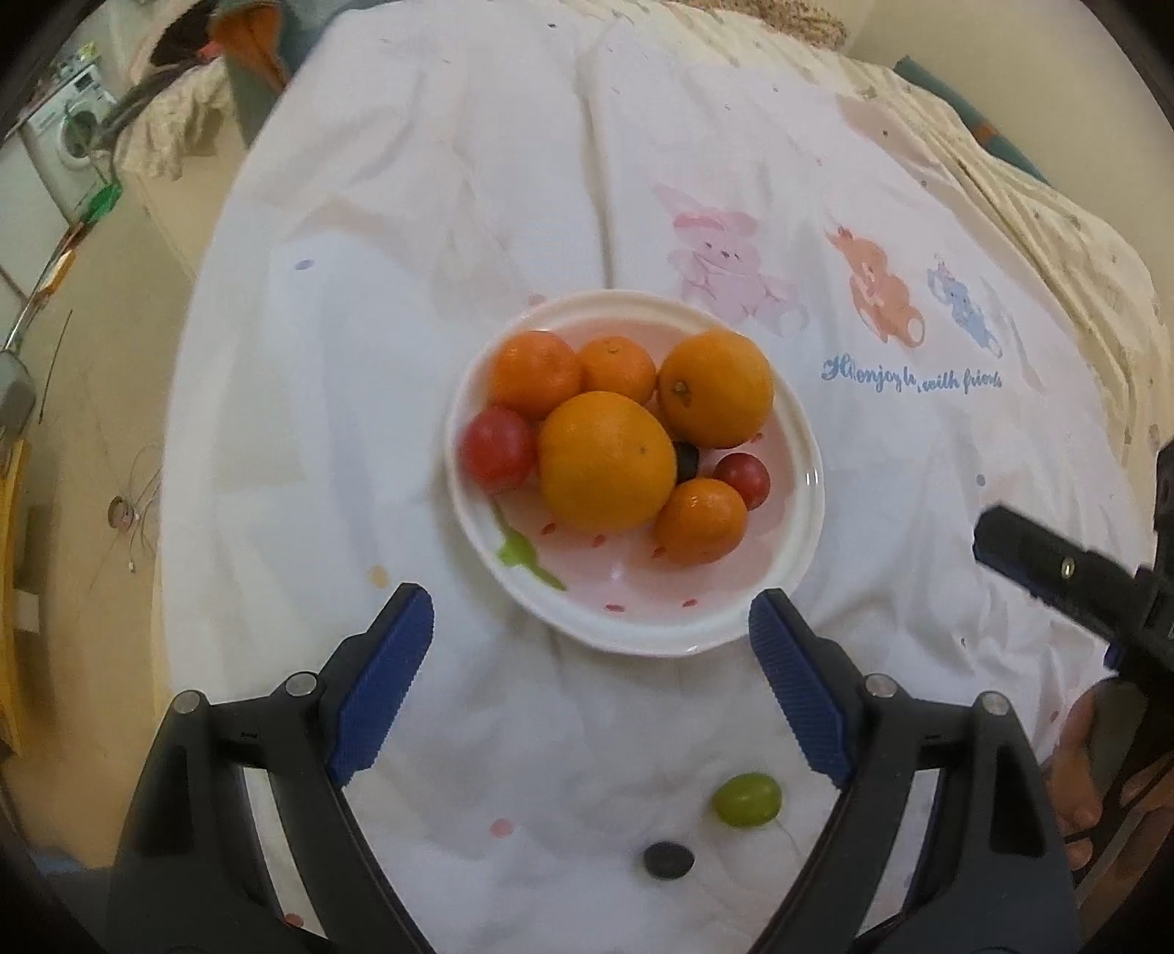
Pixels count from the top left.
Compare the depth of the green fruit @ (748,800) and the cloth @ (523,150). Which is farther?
The cloth.
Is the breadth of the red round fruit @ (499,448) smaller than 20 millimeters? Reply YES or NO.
NO.
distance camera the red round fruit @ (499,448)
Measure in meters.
0.184 meters.
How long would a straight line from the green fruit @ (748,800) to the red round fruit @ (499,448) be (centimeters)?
20.1 centimeters.
